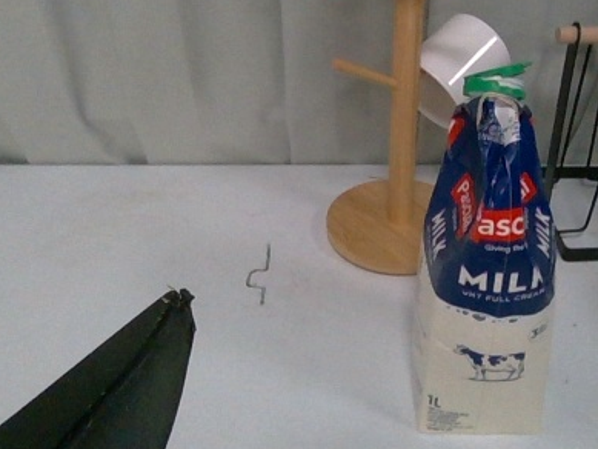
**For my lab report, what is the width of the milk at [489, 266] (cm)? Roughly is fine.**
7 cm

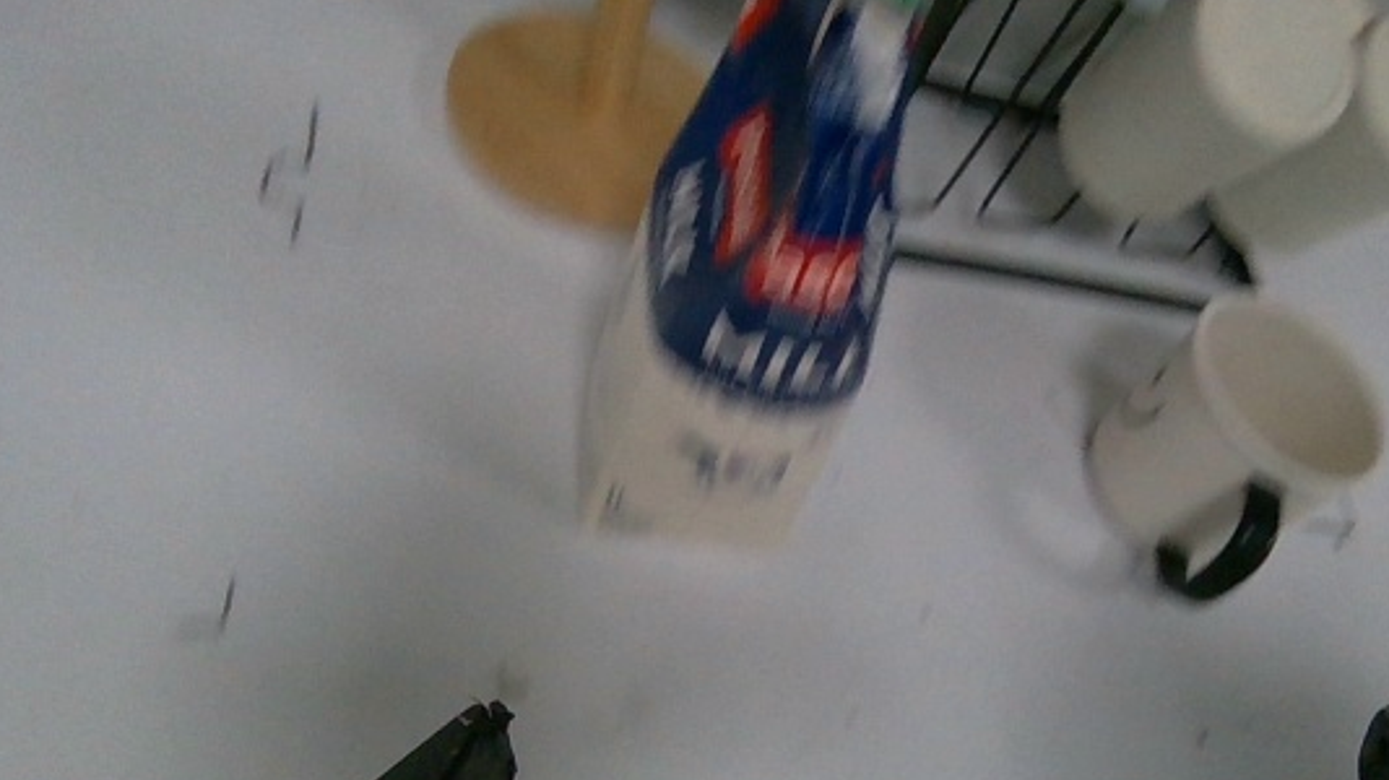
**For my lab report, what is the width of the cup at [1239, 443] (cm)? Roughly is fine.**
8 cm

